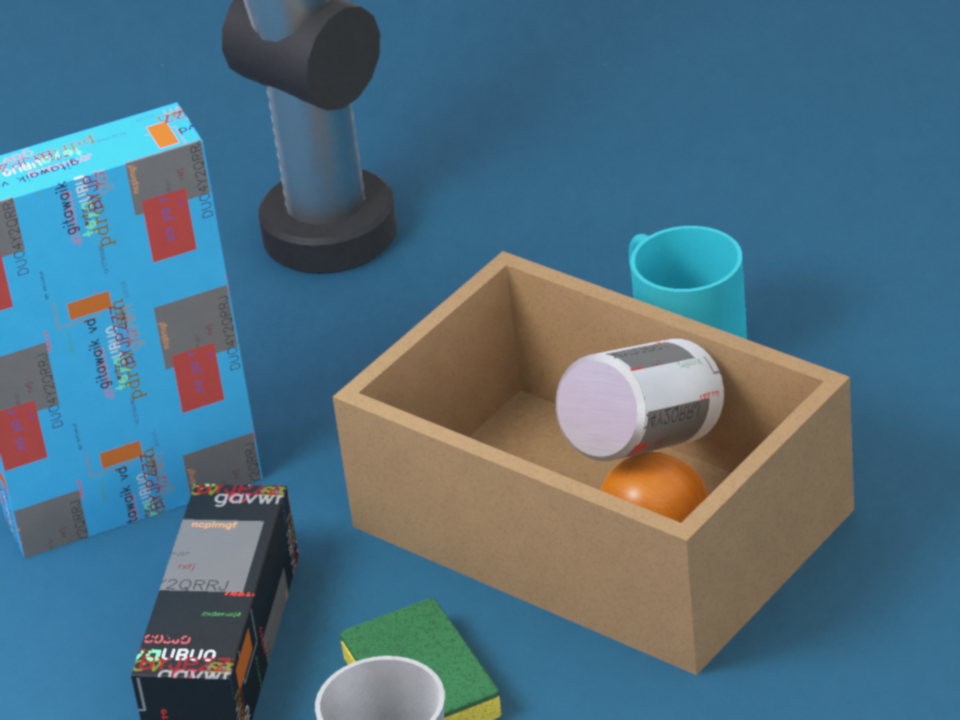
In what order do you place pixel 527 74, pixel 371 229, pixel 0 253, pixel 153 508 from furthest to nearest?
pixel 527 74 → pixel 371 229 → pixel 153 508 → pixel 0 253

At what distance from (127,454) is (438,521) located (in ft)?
0.78

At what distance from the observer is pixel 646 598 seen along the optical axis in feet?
7.12

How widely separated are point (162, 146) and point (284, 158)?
36.1 centimetres

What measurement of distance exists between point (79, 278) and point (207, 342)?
0.12 m

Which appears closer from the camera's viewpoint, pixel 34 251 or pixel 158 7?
pixel 34 251

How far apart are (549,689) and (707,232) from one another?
0.42 metres

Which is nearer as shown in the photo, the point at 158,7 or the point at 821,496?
the point at 821,496

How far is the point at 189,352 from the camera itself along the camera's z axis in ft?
7.55

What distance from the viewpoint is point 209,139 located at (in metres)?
2.76

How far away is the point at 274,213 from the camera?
2.60 m

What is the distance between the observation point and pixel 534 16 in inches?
113.07

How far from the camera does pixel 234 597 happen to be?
218.7cm

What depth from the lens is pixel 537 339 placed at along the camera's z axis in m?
2.40

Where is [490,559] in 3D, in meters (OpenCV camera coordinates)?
(0.007, 0.139, 2.255)

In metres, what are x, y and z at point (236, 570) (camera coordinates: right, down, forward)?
(-0.166, 0.144, 2.209)

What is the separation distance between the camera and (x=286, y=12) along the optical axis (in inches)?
96.72
